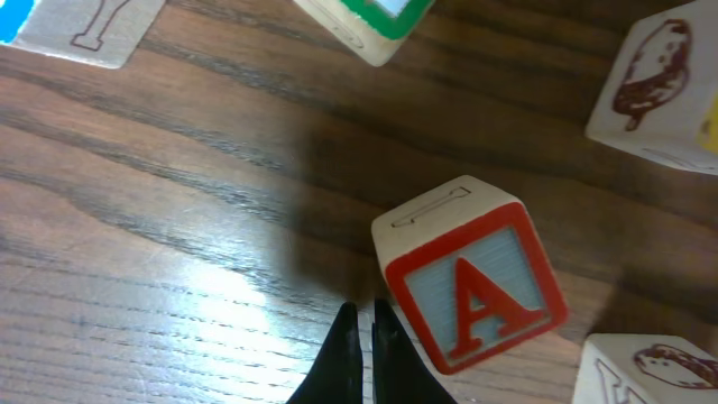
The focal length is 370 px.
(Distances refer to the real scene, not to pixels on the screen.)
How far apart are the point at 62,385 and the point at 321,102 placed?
11.2 centimetres

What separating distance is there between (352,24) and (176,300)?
0.086 metres

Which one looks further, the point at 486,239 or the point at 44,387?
the point at 44,387

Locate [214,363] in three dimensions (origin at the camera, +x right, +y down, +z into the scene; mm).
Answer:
(-41, 48, 106)

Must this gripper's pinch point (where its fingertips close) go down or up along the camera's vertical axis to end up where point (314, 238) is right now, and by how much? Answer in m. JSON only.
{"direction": "up", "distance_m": 0.025}

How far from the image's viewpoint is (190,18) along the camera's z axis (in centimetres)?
8.6

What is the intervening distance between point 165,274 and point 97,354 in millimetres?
33

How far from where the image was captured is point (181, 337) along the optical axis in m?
0.104

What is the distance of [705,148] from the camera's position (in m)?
0.065

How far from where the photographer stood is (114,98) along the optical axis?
0.293 ft

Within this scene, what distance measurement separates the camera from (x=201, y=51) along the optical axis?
8.8 centimetres

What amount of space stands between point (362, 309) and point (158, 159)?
68mm

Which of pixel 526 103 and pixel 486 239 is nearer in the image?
pixel 486 239

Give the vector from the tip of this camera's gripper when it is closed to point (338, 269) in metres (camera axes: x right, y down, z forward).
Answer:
(-0.005, -0.016, 0.006)

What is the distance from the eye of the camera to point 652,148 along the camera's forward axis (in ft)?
0.252

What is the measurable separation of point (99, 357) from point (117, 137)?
0.211 ft

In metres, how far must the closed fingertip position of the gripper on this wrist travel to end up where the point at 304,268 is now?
0.022

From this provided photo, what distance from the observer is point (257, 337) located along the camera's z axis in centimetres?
10.5

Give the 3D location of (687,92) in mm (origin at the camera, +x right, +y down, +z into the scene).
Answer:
(63, -20, 69)

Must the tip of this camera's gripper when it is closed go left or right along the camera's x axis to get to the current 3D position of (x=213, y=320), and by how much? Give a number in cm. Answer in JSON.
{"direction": "left", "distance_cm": 4.0}

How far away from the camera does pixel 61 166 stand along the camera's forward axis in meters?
0.092

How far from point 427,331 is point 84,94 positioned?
98mm

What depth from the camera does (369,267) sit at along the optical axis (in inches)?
3.98

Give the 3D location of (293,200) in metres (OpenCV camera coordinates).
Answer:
(-0.016, 0.000, 0.096)

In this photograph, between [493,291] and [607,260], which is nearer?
[493,291]
